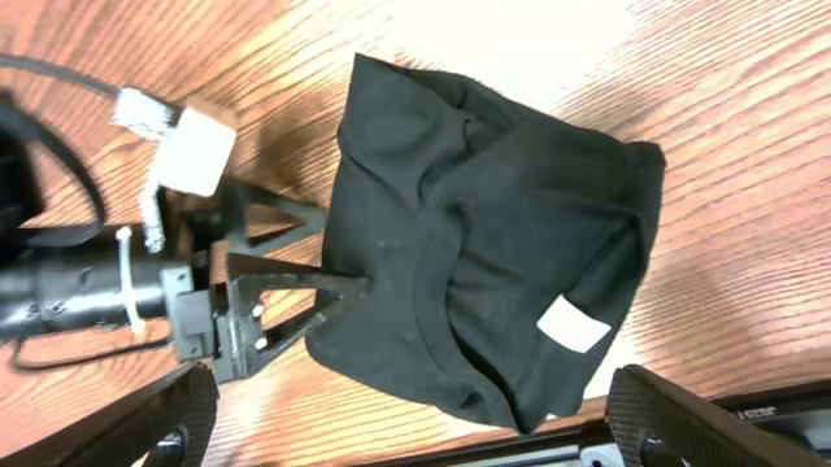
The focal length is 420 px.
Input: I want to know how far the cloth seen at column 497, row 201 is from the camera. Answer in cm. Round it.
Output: 26cm.
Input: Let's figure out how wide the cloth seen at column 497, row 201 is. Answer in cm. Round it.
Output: 20cm.
